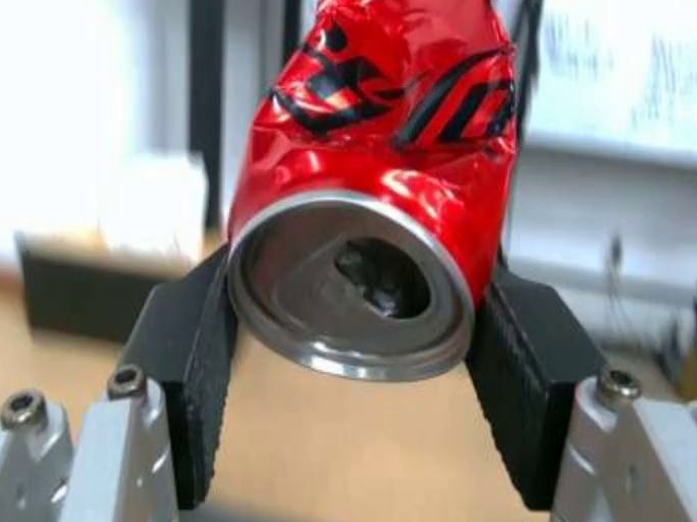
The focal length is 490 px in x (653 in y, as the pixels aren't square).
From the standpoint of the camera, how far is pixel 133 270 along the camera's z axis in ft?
1.73

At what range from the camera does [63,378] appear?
505 mm

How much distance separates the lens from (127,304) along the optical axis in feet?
1.76

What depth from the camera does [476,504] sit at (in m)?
0.48

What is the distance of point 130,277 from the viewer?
52.9 centimetres

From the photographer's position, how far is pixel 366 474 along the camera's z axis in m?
0.49

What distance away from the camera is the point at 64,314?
55.4 cm

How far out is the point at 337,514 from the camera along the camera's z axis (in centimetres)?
44.3
